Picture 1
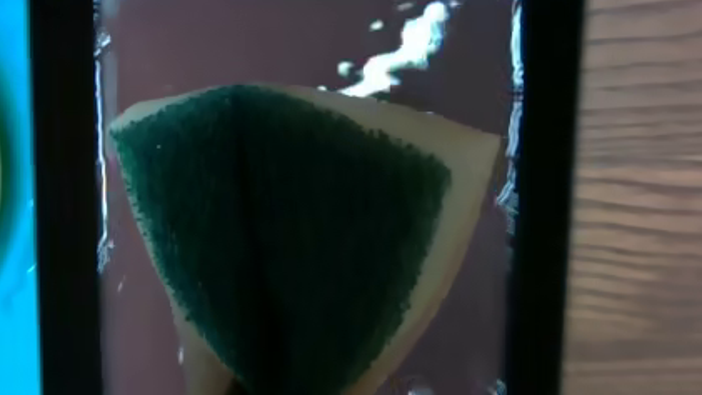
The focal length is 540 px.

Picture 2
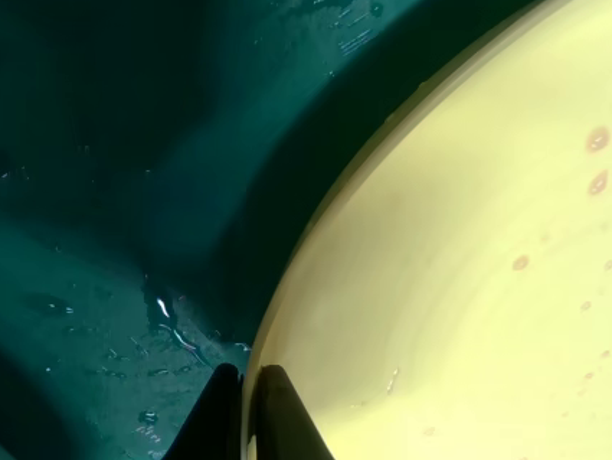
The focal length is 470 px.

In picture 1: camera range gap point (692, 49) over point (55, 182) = 3.1 cm
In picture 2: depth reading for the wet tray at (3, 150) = 7.3 cm
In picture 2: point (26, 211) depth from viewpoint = 7.9 cm
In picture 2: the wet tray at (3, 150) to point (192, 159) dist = 3.2 cm
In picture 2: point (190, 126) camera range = 7.8 cm
